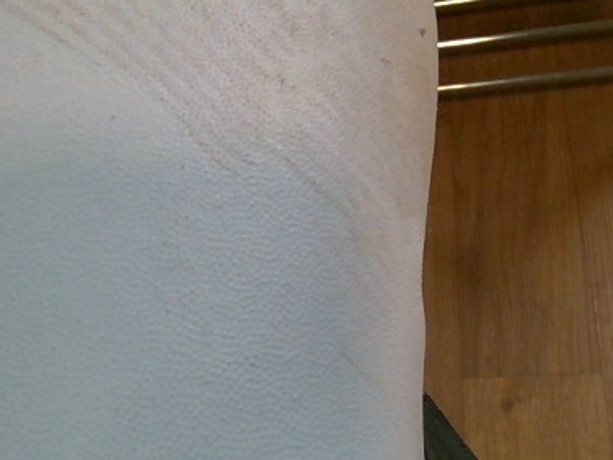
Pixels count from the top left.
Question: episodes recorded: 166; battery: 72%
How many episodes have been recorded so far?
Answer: So far, 166 episodes have been recorded.

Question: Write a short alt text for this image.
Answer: Close-up of a smudged pale surface above a wood-look floor

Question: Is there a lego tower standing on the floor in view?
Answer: No, there isn't one.

Question: Depth to pixel <555, 111>, please. Give it in cm. Answer in a sentence.
Answer: From where the picture was taken, pixel <555, 111> is about 59.4 cm away.

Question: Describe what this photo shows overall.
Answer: A large, pale, finely textured surface with some brownish smudges fills most of the left side of the view. To its right is a brown wood-look floor, with several shiny metal bars at the top right. A small part of something dark shows at the bottom, just right of the pale surface.

